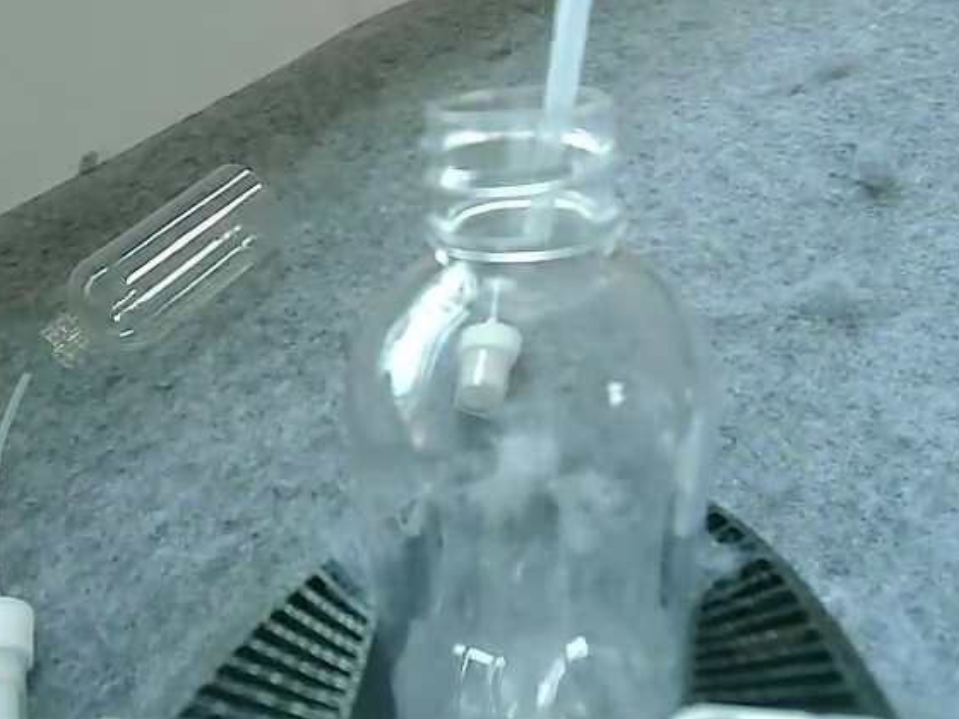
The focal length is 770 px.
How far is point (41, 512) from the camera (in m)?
0.271
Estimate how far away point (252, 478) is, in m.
0.265
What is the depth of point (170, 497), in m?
0.265
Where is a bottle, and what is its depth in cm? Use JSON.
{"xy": [161, 269], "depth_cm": 37.3}
